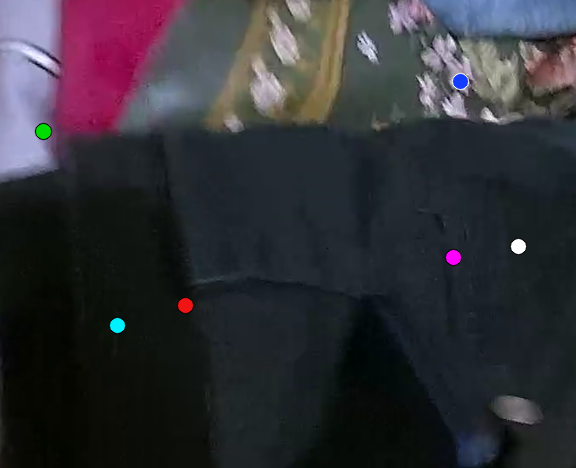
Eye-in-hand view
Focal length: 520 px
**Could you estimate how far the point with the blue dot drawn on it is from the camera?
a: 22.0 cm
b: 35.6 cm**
a

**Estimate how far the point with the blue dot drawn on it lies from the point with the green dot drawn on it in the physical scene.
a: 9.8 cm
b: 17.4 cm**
b

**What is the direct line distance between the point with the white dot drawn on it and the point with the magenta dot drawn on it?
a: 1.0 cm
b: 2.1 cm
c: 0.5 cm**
b

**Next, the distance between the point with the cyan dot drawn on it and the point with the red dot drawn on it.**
1.4 cm.

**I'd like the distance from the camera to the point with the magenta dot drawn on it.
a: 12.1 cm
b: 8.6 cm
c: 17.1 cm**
a

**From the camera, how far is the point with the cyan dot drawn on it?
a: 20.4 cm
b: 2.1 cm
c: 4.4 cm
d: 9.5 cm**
d

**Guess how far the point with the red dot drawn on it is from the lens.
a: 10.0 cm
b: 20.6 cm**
a

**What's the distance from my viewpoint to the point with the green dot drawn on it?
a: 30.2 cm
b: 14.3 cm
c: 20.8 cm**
b

